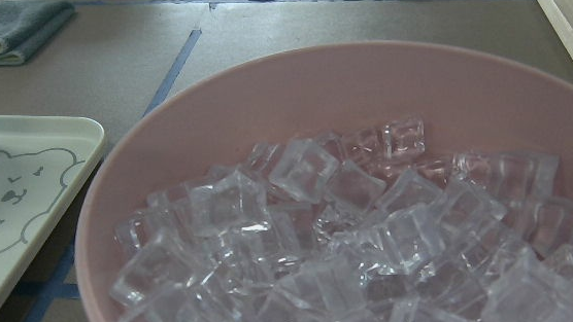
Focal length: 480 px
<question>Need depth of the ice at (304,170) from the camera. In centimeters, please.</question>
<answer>It's about 23.0 cm away.</answer>
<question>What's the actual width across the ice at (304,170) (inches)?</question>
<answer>It measures about 1.0 in.</answer>
